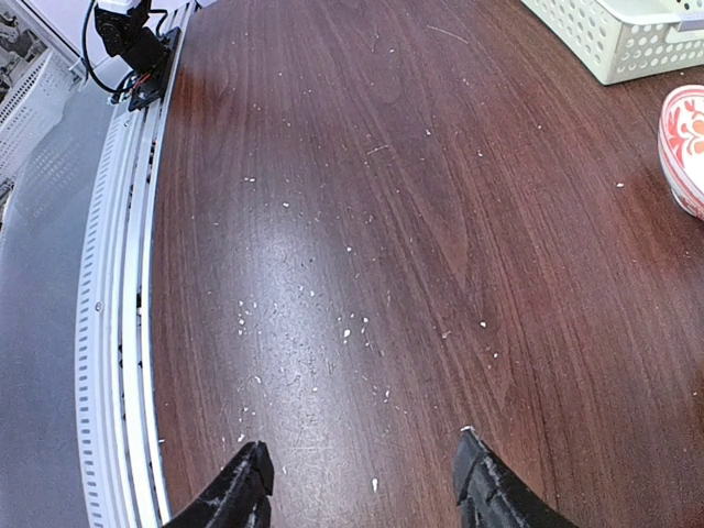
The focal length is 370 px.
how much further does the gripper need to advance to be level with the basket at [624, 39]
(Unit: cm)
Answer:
about 19 cm
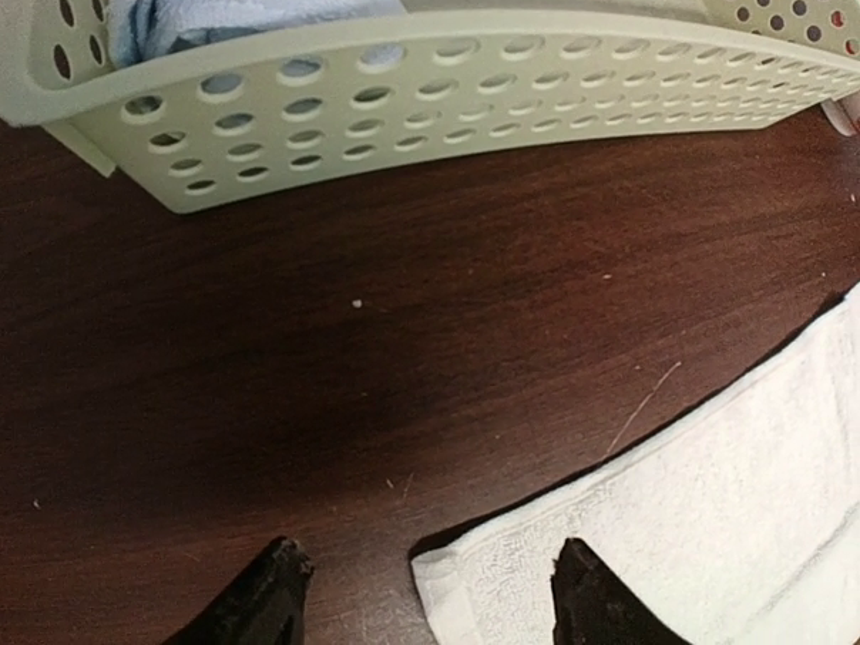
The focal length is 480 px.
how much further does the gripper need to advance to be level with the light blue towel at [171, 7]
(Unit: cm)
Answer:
about 4 cm
